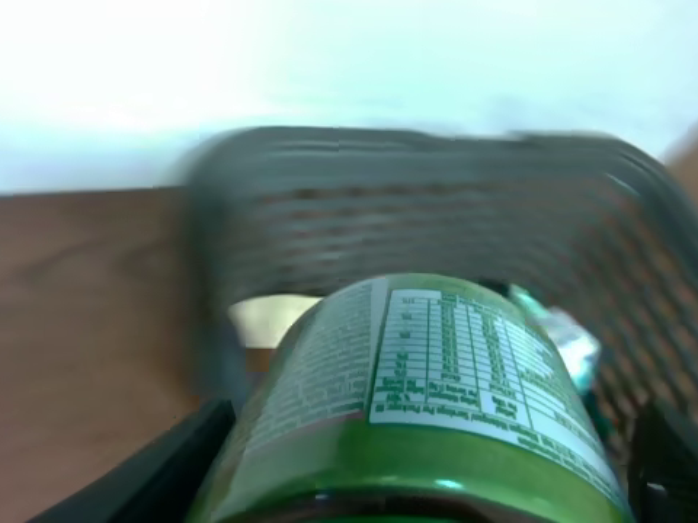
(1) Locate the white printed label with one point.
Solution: x=420, y=385
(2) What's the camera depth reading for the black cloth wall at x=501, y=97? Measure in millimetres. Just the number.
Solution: not in this picture
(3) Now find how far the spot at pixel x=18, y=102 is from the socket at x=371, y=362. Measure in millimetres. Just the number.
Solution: no socket in this image
